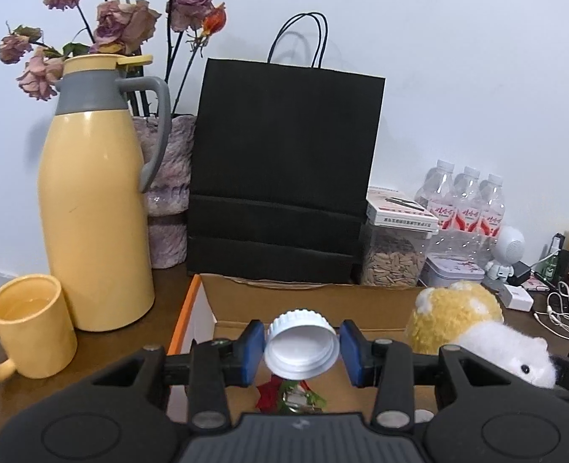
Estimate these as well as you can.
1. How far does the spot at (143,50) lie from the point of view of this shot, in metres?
0.451 metres
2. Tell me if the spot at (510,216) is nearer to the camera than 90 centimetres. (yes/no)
Yes
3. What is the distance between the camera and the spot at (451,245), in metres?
0.526 metres
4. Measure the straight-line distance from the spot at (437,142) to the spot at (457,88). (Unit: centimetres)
11.8 centimetres
